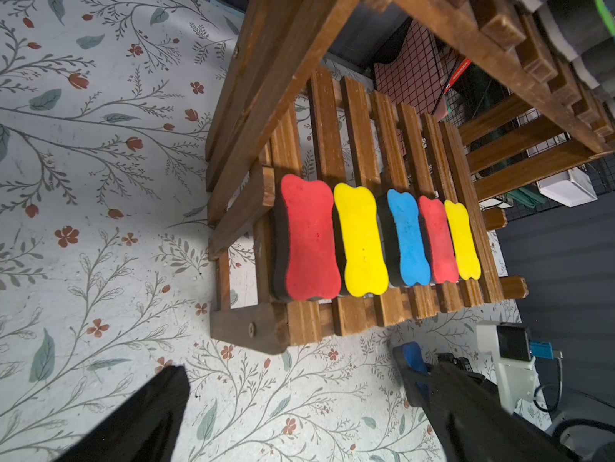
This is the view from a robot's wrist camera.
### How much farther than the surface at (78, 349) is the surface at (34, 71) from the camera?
31 mm.

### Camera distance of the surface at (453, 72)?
400 mm.

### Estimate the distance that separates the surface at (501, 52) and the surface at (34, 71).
367 mm.

